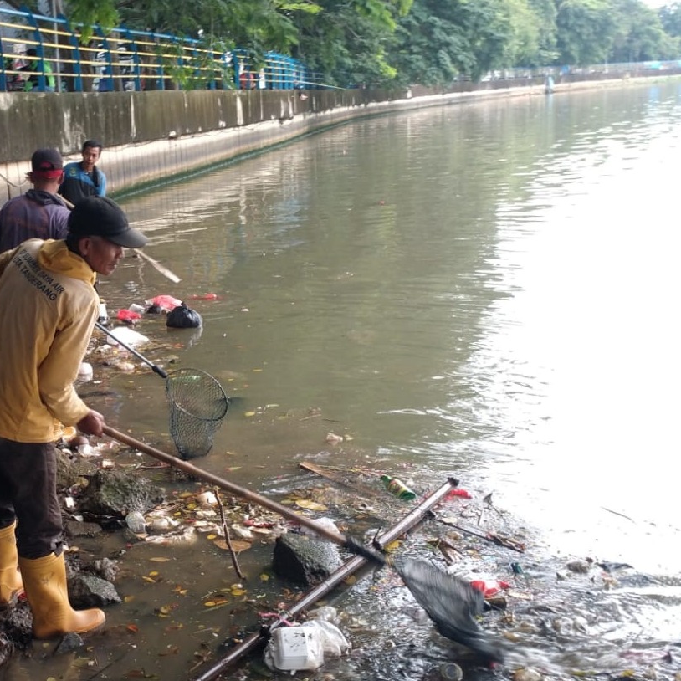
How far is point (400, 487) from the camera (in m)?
5.301
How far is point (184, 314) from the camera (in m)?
8.812
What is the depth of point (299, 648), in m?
3.674
